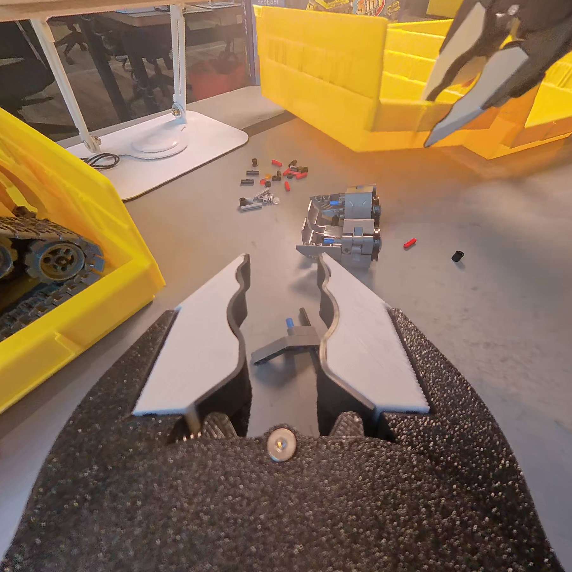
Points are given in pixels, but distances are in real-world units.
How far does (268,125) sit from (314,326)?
0.371 meters

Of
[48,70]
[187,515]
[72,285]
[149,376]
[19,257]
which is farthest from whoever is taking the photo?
[48,70]

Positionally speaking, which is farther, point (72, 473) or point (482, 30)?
point (482, 30)

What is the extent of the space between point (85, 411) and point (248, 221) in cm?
23.4

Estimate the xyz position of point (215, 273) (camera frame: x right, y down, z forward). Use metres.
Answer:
(-0.064, -0.012, 0.232)

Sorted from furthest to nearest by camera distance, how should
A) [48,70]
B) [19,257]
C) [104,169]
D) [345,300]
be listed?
1. [48,70]
2. [104,169]
3. [19,257]
4. [345,300]

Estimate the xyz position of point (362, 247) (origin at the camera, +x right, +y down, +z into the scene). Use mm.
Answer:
(62, -30, 203)

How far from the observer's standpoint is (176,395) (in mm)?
66

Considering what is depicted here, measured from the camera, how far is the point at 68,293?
8.18 inches

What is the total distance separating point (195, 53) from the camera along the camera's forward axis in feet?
6.700

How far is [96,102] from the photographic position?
6.781 feet

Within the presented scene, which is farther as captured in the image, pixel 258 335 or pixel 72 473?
pixel 258 335

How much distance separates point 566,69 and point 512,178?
0.791 ft

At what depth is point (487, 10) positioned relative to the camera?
0.207 m

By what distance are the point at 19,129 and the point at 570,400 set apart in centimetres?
41.3

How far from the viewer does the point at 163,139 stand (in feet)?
1.172

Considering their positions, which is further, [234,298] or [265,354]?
[265,354]

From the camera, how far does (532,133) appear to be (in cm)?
33.1

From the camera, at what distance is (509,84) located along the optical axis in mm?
209

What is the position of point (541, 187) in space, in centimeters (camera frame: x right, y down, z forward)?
(32.8, -12.6, 32.1)

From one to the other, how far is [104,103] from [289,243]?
2755mm

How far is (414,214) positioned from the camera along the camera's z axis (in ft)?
0.940

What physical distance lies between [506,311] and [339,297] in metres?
0.198
